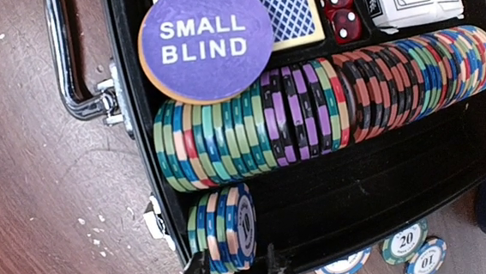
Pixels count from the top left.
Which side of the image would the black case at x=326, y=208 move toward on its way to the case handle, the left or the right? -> left
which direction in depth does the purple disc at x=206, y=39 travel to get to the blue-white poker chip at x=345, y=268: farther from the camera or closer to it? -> farther
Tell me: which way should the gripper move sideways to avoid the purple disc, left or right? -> right
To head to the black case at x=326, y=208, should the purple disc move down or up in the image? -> down
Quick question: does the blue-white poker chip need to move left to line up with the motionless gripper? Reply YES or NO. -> YES
